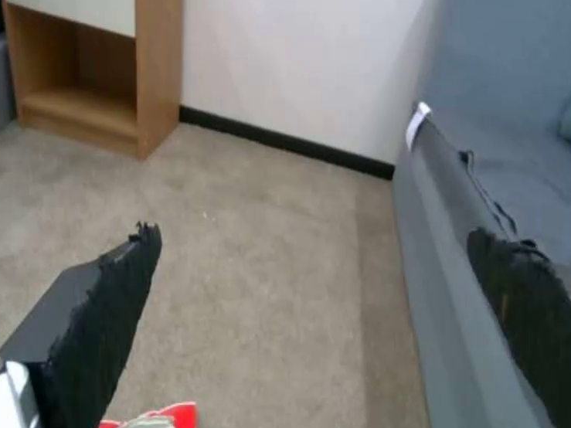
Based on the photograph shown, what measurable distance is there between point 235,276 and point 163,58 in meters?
0.66

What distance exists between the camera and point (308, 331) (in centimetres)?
77.6

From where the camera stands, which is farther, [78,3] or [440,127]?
[78,3]

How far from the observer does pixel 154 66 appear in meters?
1.17

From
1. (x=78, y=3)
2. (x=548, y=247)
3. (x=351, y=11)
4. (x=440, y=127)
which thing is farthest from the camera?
(x=351, y=11)

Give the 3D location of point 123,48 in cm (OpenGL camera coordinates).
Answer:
(-57.1, 43.6, -134.8)

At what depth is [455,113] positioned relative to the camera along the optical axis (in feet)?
3.24

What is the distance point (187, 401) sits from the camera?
60.7cm

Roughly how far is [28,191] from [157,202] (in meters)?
0.31

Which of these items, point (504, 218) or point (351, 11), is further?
point (351, 11)

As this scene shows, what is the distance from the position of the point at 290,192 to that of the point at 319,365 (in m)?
0.56

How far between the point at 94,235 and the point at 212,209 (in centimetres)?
30.2

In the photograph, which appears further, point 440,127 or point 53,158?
point 53,158

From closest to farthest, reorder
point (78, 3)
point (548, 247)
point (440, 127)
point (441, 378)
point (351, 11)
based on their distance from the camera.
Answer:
1. point (548, 247)
2. point (441, 378)
3. point (440, 127)
4. point (78, 3)
5. point (351, 11)

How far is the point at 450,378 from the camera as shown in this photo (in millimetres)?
581

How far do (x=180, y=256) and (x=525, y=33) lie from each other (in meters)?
1.03

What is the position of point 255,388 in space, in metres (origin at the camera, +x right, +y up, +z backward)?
(-0.052, -0.232, -0.650)

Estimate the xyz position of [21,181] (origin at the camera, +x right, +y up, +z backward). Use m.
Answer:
(-0.676, 0.061, -0.964)

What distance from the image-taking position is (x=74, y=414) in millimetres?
73

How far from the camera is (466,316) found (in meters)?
0.56

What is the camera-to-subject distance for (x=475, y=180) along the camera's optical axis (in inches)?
25.50

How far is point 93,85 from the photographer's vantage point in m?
1.35

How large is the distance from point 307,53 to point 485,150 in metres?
0.72
